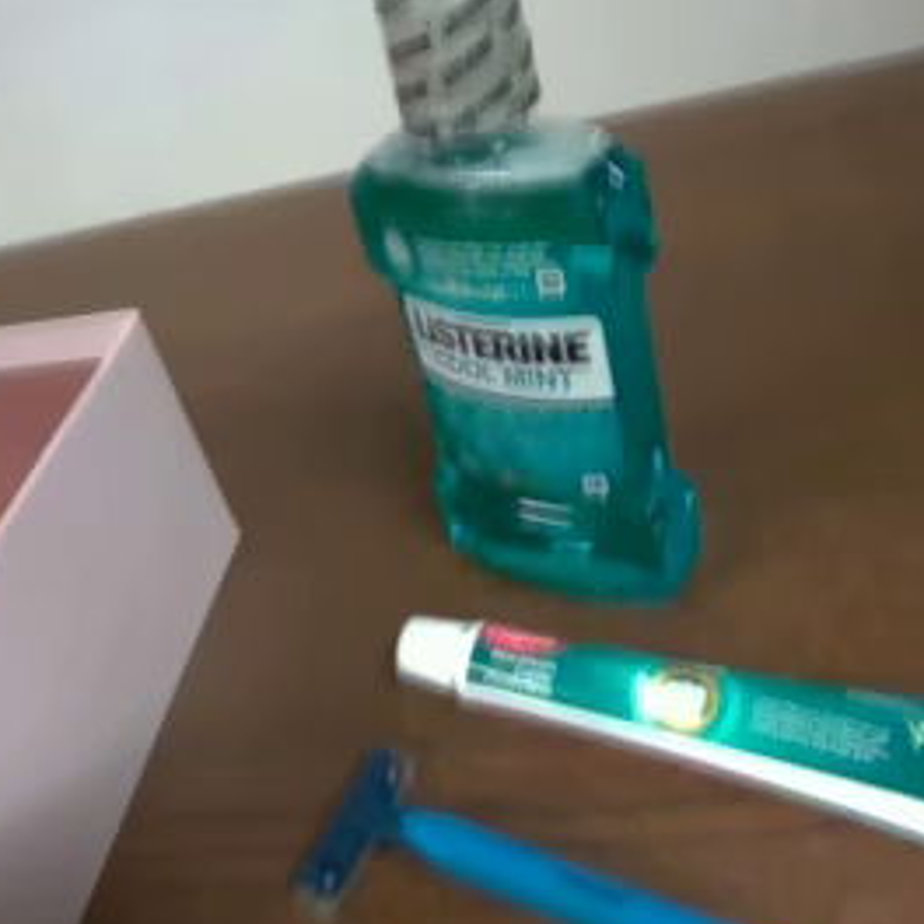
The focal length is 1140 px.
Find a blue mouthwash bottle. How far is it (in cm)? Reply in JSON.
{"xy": [505, 215], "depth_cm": 25.2}
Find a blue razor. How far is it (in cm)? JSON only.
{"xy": [505, 866], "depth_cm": 25.5}
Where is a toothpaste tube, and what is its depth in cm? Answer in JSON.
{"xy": [894, 757], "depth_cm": 24.5}
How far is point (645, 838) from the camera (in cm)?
25.9
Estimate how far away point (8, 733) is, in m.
0.264
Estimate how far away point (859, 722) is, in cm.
25.2
